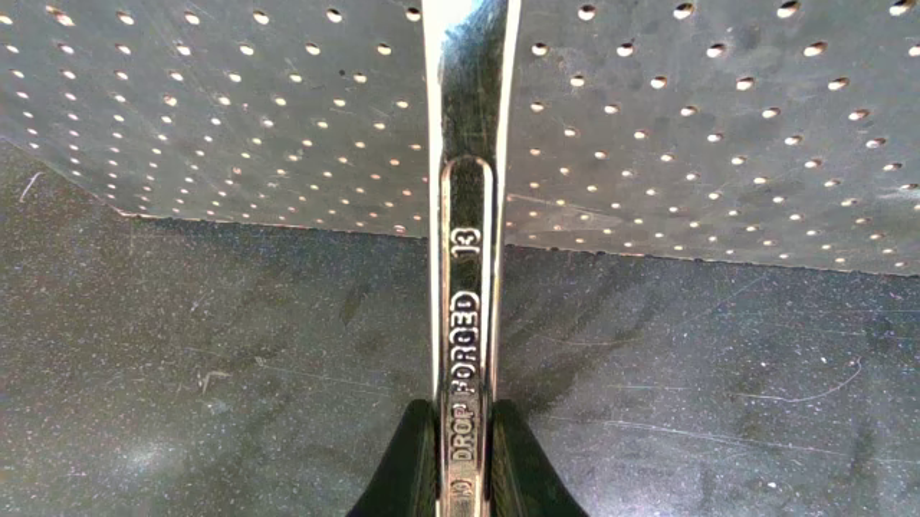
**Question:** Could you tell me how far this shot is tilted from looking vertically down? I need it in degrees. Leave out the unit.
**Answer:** 21

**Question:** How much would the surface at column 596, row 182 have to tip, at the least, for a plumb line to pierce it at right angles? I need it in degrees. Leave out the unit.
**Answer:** 85

